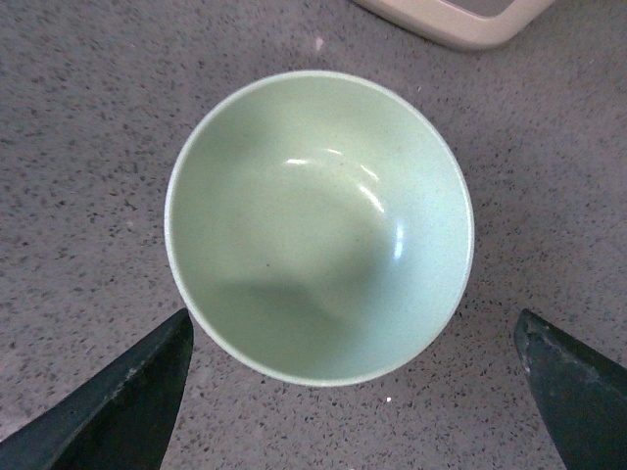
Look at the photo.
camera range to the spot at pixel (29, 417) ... 18 cm
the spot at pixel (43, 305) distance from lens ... 19 cm
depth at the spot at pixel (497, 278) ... 25 cm
